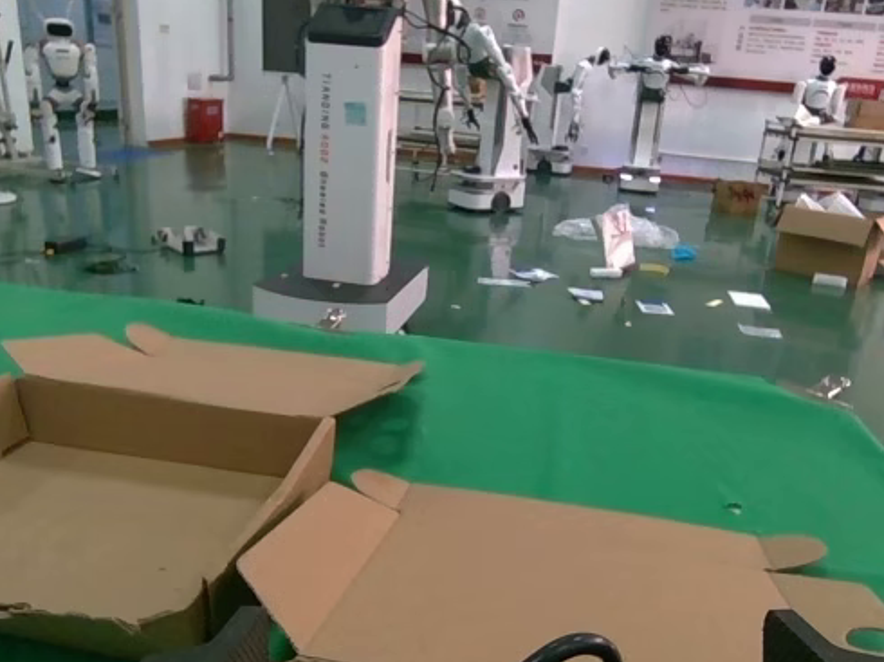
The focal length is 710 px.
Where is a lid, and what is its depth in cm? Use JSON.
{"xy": [224, 374], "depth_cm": 61.9}
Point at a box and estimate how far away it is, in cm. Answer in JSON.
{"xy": [74, 504], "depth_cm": 45.9}
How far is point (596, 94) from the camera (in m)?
6.61
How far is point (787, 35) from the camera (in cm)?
629.2
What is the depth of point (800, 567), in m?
0.45
